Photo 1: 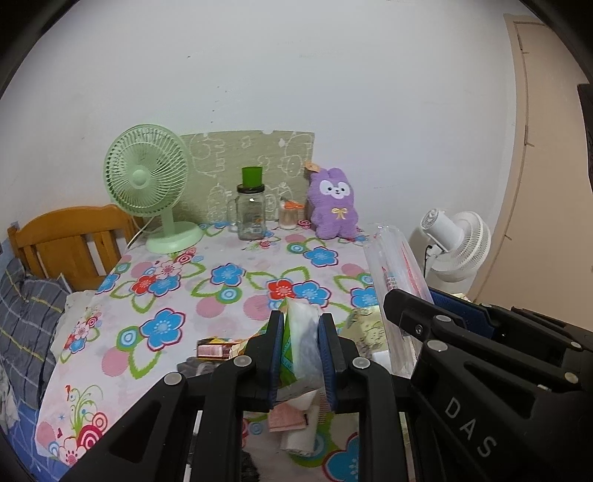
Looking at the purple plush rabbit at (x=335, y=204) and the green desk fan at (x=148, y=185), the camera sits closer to the green desk fan.
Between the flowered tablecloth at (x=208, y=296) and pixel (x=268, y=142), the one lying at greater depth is pixel (x=268, y=142).
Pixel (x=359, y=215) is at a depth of 77.7 centimeters.
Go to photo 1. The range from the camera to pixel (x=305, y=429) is 19.6 centimeters.
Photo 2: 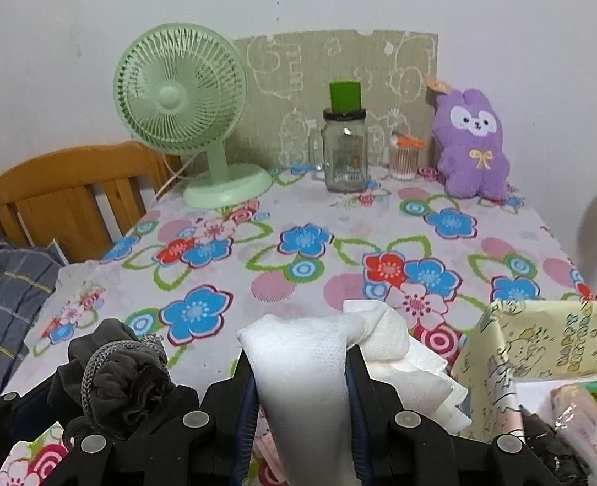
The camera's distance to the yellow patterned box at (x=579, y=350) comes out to 19.4 centimeters.
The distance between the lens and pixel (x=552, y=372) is 20.8 centimeters.
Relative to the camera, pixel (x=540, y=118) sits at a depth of 55.7 centimeters.
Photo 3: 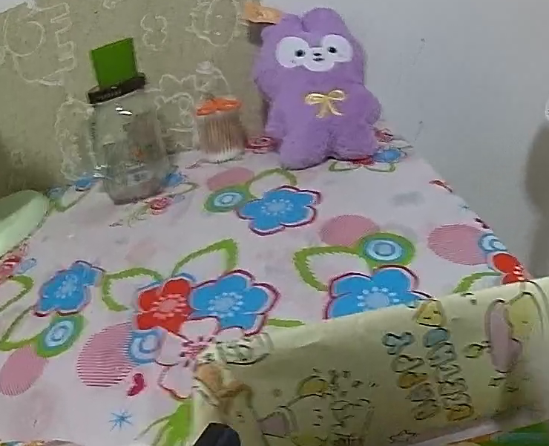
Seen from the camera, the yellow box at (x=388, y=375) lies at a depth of 17.1 centimeters.
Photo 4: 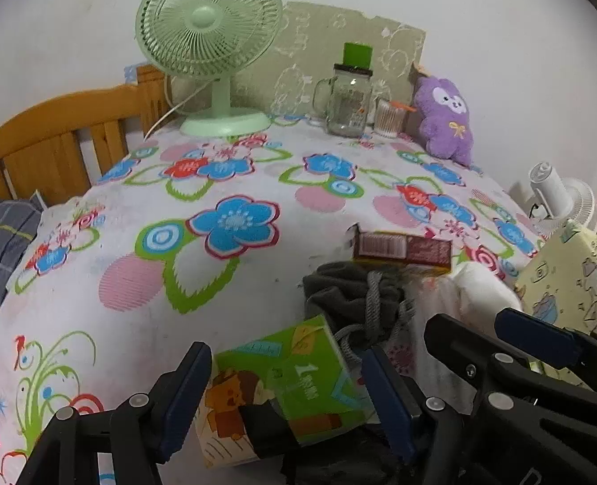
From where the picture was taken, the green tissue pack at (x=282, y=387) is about 10.0 centimeters away.
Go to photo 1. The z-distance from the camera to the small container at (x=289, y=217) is 64.8 centimeters.
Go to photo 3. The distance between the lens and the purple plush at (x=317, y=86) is 51.7 centimeters.
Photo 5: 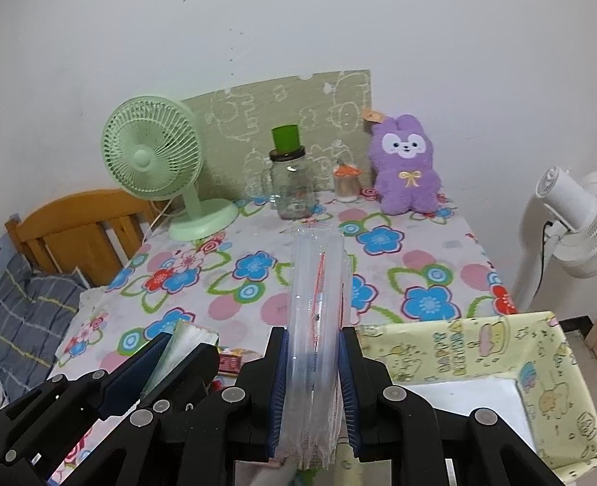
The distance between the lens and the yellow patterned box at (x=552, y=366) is 17.2 centimeters.
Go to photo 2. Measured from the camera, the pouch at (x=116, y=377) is 10.3 centimeters away.
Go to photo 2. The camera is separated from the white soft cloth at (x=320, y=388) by 9.9 centimeters.
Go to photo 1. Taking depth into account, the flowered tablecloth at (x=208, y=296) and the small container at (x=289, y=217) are 34.6 centimeters apart.
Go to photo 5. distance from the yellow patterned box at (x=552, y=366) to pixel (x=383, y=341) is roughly 16.2 centimeters
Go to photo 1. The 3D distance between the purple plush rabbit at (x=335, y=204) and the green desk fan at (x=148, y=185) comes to 47.1 centimeters.
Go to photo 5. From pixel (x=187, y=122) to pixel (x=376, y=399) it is 52.5 centimeters.
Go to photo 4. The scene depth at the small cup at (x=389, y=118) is 52.1 centimeters.
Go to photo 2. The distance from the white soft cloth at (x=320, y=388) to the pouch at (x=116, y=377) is 7.3 centimeters.
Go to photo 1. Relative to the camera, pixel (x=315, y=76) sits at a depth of 51.0 centimeters.
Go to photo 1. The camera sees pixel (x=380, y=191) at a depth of 74.2 centimeters.
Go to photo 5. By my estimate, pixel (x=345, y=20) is 50.6 centimeters from the camera.
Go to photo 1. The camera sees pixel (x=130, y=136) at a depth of 32.3 centimeters.
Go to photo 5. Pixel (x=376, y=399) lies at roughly 7.3 centimeters from the camera.
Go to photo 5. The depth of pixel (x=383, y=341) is 23.3 centimeters.
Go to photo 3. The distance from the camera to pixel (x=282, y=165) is 53.9 centimeters.
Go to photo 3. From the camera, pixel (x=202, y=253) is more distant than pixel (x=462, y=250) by 5.6 centimeters.
